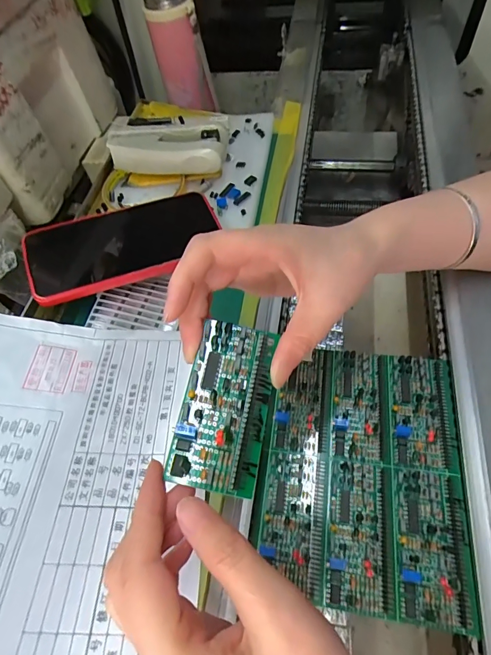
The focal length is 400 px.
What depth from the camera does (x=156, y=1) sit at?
1.535ft

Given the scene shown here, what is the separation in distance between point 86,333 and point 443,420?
27.4 centimetres

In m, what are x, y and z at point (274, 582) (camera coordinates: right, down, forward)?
(0.011, 0.095, 0.148)

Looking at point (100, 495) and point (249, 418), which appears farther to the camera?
point (100, 495)

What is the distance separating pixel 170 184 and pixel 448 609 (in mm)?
401

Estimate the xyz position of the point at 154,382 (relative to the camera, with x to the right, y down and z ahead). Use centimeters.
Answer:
(-6.8, 4.1, 29.4)

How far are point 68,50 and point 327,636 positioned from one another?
611 millimetres

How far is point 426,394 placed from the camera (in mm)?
285

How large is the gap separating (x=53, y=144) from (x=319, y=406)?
16.96 inches

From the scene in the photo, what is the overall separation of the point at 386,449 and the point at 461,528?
2.36 inches

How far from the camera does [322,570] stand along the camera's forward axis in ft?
0.772

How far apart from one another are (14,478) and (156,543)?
14.5cm

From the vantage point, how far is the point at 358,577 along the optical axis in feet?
0.758

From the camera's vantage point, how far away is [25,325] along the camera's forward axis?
307mm

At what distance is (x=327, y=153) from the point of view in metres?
0.632

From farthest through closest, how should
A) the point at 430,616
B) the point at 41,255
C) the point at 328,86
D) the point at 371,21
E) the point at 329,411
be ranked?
the point at 371,21 → the point at 328,86 → the point at 41,255 → the point at 329,411 → the point at 430,616

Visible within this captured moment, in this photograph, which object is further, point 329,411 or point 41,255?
point 41,255

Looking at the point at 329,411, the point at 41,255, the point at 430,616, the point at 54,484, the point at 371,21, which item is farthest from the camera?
the point at 371,21

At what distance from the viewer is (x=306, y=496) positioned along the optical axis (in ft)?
0.842

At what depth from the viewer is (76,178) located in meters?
0.553

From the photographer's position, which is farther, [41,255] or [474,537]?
[41,255]

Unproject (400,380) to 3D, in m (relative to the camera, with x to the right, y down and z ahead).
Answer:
(0.115, 0.039, 0.294)

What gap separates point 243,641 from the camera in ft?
0.475
